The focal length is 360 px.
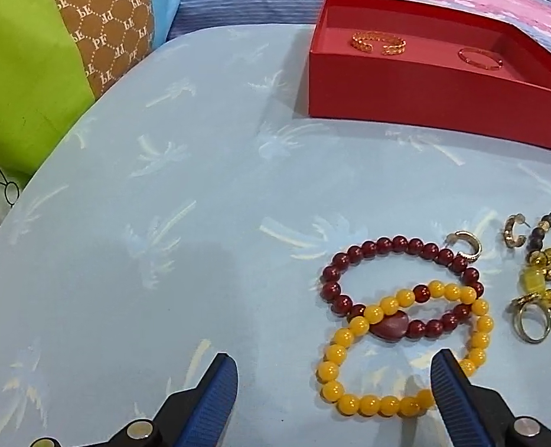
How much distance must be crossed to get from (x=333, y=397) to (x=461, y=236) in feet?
0.344

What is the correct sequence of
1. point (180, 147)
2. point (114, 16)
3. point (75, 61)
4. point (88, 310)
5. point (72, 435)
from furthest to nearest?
point (114, 16) > point (75, 61) > point (180, 147) > point (88, 310) > point (72, 435)

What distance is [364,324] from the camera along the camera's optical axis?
0.430ft

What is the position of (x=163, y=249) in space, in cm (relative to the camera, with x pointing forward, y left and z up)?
(17.3, 5.6, -1.2)

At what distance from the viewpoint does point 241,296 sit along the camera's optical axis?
0.153 meters

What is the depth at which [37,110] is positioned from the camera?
249 millimetres

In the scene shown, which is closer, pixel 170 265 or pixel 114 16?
pixel 170 265

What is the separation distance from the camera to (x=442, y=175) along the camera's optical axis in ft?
0.657

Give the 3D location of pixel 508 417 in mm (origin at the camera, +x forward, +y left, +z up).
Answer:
(65, -56, -47)

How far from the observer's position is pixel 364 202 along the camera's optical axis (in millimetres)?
187

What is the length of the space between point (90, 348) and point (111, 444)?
0.086 metres

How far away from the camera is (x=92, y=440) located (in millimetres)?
111

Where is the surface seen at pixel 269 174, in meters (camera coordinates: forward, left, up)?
(0.207, 0.004, 0.028)

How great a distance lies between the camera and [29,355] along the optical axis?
135mm

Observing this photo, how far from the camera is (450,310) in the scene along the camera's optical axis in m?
0.140

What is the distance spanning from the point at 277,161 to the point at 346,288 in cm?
9.5

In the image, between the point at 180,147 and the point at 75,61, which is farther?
the point at 75,61

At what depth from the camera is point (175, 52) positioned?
37.2cm

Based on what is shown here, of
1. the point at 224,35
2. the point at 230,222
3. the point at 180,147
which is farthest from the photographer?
the point at 224,35

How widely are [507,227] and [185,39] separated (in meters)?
0.417

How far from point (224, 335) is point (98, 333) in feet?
0.195

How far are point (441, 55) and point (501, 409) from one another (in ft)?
1.273

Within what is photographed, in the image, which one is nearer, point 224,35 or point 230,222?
point 230,222
